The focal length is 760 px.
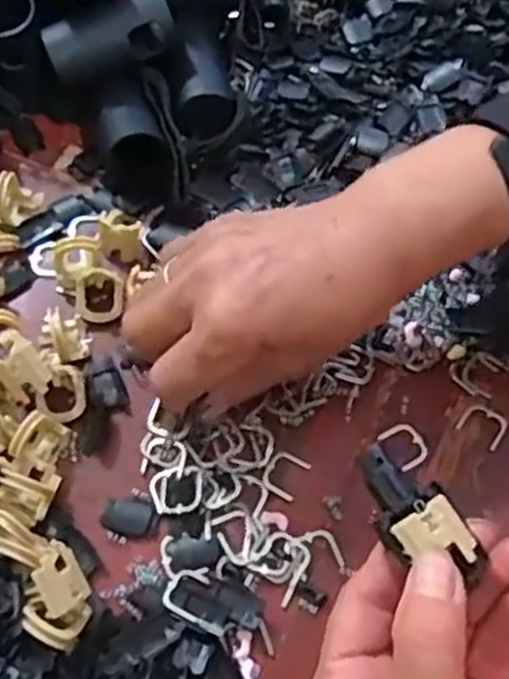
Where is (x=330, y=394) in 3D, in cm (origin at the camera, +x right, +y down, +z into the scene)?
(3.3, 2.4, 33.6)

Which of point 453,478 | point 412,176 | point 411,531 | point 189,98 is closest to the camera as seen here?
point 411,531

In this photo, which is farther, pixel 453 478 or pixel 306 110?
pixel 306 110

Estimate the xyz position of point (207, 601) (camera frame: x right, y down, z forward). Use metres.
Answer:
(-0.018, 0.100, 0.290)

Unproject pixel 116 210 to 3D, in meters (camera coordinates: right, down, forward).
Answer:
(-0.068, -0.063, 0.367)

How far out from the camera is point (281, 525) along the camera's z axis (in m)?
0.309

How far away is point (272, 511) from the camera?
0.312 m

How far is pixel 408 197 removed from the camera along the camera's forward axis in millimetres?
282

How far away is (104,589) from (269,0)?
302 mm

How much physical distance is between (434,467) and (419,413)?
0.025 metres

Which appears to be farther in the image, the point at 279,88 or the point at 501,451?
the point at 279,88

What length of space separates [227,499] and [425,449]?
8.7 centimetres

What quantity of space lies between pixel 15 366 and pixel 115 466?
0.059 meters

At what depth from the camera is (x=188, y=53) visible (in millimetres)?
372

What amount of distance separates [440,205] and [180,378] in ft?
0.376

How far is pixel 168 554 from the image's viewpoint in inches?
11.95

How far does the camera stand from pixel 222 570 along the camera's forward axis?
0.983ft

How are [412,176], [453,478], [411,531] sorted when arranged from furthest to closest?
[453,478] → [412,176] → [411,531]

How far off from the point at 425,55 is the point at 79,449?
26.8 centimetres

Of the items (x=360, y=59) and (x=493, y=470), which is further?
(x=360, y=59)

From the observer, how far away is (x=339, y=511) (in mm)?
313

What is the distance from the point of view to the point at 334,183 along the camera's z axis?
0.371 m

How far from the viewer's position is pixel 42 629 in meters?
0.268
